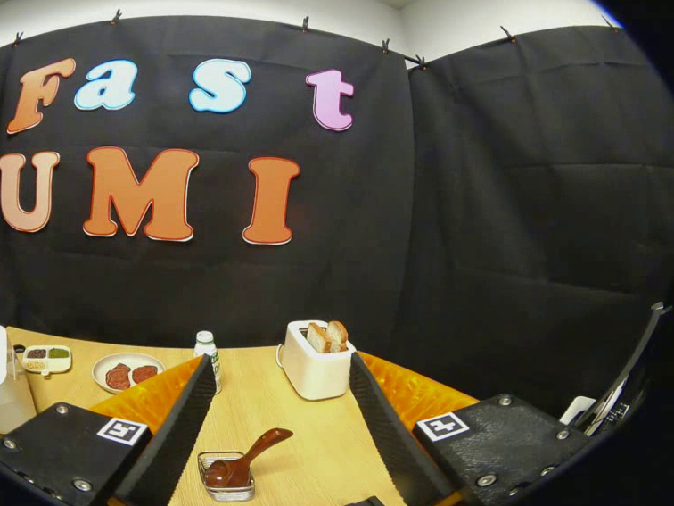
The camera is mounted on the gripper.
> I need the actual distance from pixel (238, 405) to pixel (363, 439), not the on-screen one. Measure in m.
0.295 m
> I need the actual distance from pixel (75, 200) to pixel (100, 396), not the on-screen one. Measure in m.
0.664 m
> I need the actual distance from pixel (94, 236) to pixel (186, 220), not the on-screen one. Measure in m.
0.316 m
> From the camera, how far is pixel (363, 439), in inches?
18.6 in
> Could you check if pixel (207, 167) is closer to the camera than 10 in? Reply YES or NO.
NO
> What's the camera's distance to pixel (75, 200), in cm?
58.6 cm
